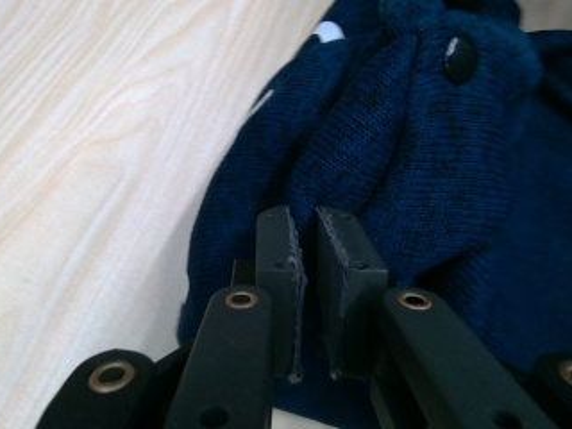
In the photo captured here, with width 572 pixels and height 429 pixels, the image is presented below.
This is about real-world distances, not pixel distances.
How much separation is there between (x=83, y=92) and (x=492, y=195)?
0.636 feet

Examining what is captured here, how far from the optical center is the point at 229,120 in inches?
7.73

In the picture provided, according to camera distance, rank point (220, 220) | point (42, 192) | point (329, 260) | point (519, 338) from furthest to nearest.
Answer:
point (42, 192)
point (519, 338)
point (220, 220)
point (329, 260)

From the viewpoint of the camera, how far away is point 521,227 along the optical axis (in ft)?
0.567

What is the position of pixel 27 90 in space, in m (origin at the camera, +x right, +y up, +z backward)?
(-0.135, 0.065, -0.195)

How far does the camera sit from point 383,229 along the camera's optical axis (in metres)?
0.103

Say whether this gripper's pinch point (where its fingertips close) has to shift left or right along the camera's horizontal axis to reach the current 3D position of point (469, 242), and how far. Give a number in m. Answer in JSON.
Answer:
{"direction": "right", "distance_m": 0.044}

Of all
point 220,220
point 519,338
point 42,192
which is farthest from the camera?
point 42,192

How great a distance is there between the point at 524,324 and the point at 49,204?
20.7cm

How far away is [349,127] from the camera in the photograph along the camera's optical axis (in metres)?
0.108

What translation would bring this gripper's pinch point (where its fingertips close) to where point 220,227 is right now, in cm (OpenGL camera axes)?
(-2.4, 0.4, -0.1)

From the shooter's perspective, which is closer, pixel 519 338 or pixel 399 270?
pixel 399 270

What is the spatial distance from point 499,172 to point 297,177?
0.057 m

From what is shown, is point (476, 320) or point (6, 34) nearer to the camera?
point (476, 320)

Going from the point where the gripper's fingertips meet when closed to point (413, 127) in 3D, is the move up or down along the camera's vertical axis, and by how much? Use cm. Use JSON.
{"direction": "up", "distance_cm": 3.2}

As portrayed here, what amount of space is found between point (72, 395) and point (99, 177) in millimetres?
147

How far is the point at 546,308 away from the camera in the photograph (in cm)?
15.7

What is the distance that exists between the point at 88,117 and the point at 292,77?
0.120m

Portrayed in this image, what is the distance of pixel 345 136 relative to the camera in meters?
0.107

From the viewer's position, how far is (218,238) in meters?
0.114

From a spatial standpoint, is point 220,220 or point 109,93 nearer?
point 220,220

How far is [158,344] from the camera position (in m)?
0.154

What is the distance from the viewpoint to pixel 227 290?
2.90 inches

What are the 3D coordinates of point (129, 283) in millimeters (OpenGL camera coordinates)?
(-67, -29, -162)

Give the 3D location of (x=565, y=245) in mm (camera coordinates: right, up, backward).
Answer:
(120, -13, -170)

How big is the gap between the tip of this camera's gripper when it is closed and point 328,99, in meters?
0.047

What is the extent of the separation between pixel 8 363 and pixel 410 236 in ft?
0.517
